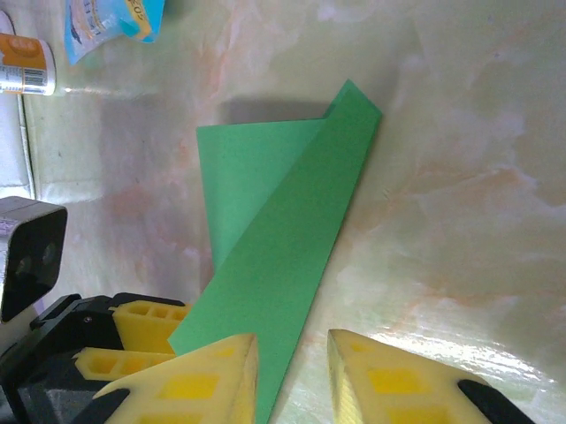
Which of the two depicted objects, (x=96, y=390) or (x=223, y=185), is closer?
(x=96, y=390)

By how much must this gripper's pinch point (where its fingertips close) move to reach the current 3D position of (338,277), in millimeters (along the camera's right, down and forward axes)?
(18, -12, 35)

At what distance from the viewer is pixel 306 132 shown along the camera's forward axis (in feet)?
0.405

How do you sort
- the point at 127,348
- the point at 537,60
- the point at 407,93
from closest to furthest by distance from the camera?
the point at 537,60 → the point at 407,93 → the point at 127,348

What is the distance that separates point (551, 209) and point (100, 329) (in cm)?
19.8

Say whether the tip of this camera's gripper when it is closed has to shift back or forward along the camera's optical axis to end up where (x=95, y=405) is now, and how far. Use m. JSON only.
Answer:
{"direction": "back", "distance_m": 0.033}

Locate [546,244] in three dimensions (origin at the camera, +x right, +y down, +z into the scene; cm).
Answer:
(6.3, 0.8, 8.2)

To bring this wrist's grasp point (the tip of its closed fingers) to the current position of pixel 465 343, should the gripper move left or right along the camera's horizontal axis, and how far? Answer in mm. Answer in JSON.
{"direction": "right", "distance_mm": 51}

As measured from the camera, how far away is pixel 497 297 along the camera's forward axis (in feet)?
0.301

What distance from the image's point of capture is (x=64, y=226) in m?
0.170

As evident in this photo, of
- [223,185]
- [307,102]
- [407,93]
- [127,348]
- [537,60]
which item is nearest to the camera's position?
[537,60]

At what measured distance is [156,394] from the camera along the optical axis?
0.207 ft

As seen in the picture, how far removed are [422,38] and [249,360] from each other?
95 mm

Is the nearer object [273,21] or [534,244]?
[534,244]

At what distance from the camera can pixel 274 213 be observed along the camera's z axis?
125 mm

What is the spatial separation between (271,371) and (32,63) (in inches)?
13.14

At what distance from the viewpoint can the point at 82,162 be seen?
1.012 feet

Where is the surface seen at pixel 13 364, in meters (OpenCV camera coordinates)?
(-0.108, 0.060, 0.136)

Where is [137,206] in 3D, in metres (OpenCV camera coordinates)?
(-0.104, -0.004, 0.242)

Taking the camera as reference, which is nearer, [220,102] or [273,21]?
[273,21]

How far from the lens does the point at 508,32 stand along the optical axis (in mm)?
80

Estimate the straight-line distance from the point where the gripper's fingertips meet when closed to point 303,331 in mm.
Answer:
56

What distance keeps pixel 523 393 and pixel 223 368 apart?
0.081 metres

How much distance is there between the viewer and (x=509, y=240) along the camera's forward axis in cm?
8.7

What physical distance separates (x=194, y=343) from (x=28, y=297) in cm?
7.7

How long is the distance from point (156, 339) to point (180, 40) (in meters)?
0.155

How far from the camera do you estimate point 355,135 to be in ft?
0.358
